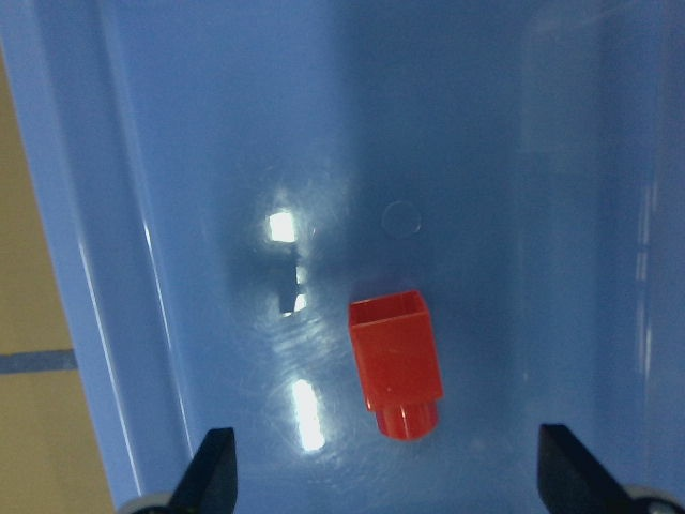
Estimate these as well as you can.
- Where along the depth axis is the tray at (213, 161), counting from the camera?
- around 0.198 m
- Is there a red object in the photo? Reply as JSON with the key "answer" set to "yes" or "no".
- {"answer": "yes"}
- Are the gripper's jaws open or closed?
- The gripper's jaws are open.
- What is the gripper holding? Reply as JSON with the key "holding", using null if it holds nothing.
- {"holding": null}
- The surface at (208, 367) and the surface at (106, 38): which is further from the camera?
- the surface at (208, 367)
